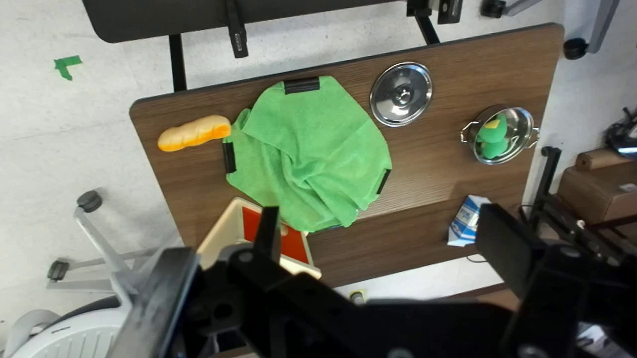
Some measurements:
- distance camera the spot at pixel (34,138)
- 119.5 cm.
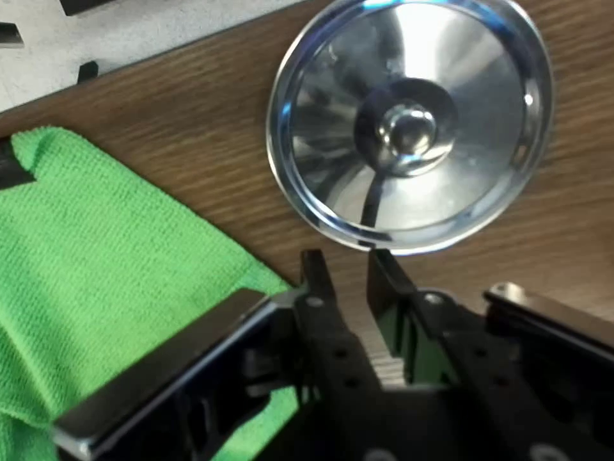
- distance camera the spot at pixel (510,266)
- 19.8 cm.
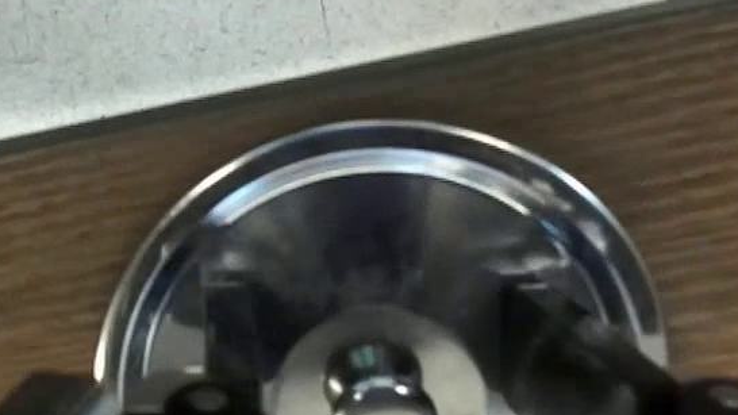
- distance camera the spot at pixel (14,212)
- 16.6 cm.
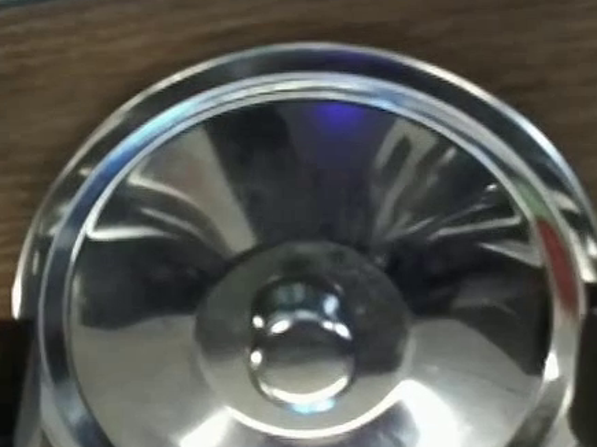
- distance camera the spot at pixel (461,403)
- 17.9 cm.
